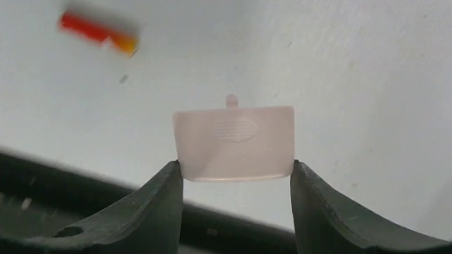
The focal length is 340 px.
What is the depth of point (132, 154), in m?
0.236
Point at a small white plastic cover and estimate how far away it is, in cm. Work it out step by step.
Position in the image: (232, 144)
Endpoints: (175, 138), (294, 138)
Apparent span = 294 − 175 = 119 px
True span ≈ 4.7 cm
Distance = focal length × true span / apparent span = 340 × 4.7 / 119 = 13.4 cm
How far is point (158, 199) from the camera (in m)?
0.099
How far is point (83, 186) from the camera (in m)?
0.262
